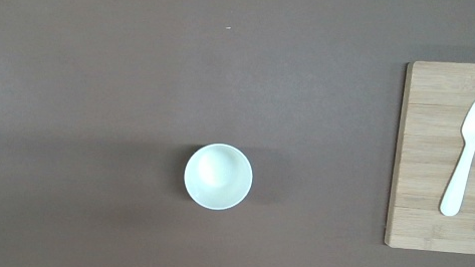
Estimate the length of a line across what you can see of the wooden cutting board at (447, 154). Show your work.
Actual size ≈ 23.4 cm
Edges: (444, 250), (451, 63)
Apparent size = sqrt((451 - 444)^2 + (250 - 63)^2) = 187 px
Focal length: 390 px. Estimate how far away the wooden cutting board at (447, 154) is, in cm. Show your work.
Distance from the camera = focal length * actual size / apparent size = 390 * 23.4 / 187 = 48.8 cm
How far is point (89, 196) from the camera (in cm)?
53.8
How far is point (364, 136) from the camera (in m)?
0.499
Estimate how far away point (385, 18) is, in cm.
47.8
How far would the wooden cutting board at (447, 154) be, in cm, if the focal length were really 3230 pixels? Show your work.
Distance from the camera = focal length * actual size / apparent size = 3230 * 23.4 / 187 = 404.2 cm
